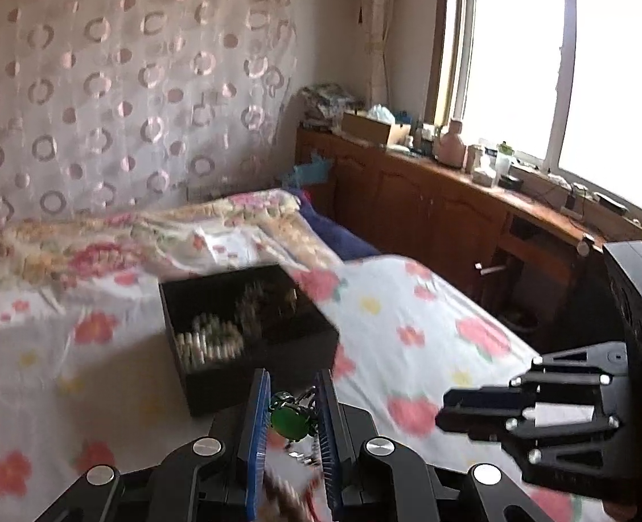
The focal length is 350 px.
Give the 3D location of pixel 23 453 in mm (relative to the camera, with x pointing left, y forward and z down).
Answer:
(230, 165, 145)

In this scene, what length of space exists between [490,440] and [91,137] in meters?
2.073

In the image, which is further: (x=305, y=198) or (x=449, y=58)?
(x=449, y=58)

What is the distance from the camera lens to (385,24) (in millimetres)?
1851

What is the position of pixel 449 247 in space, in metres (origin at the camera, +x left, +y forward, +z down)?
(-0.573, 1.492, -0.068)

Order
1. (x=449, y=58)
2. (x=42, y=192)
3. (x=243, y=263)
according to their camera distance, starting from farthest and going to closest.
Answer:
(x=449, y=58)
(x=42, y=192)
(x=243, y=263)

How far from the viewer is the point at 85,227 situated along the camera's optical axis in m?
1.095

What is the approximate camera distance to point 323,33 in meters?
2.015

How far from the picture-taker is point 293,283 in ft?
1.105

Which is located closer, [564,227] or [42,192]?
[564,227]

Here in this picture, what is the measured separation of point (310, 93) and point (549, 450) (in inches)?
92.06

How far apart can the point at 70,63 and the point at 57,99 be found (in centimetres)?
20.7

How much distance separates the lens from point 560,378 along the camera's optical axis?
17.3cm

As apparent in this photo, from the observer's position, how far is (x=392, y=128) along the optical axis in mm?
1731

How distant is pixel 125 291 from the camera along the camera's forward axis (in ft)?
2.621

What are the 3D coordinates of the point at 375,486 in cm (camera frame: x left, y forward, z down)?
(-1.3, 6.6, 5.0)

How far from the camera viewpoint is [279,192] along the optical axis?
1.515 metres

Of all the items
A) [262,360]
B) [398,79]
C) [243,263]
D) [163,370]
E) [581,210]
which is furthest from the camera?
[398,79]

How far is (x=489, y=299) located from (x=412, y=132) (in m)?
1.162

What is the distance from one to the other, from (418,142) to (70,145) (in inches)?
75.90

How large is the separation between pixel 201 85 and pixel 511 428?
2.113 m

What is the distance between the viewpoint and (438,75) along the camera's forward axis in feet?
5.804

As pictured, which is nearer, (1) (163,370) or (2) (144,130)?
(1) (163,370)
